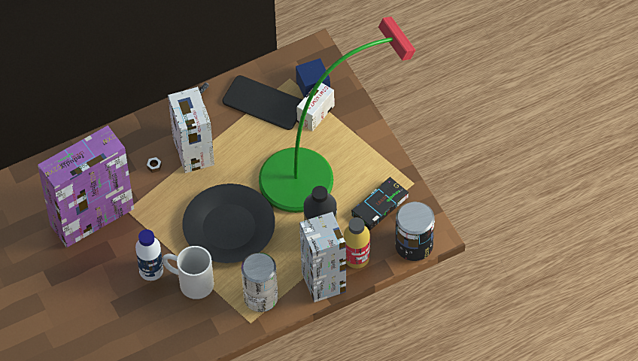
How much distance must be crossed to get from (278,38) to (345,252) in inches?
63.49

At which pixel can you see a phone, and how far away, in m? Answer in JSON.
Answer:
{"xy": [262, 102], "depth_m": 4.923}

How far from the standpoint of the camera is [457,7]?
613.9cm

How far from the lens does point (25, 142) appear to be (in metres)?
5.32

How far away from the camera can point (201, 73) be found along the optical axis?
544.0 centimetres

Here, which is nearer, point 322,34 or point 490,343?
point 322,34

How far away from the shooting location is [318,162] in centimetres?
483.4

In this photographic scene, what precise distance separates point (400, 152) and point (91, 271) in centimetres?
66.2

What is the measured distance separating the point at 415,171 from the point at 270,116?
0.32m

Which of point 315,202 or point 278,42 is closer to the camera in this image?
point 315,202

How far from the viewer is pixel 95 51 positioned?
5.18m

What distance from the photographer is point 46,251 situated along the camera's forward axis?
4757 mm

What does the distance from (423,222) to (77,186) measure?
0.66m

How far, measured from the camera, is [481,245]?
5770 mm

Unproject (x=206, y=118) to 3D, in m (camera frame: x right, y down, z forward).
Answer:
(-0.218, -0.120, 4.725)

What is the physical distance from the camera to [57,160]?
460.0 cm

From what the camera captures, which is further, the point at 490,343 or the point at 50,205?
the point at 490,343

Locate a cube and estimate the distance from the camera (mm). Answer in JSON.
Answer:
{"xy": [311, 75], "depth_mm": 4902}

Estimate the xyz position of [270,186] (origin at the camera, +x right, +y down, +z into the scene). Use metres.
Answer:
(-0.096, 0.011, 4.806)
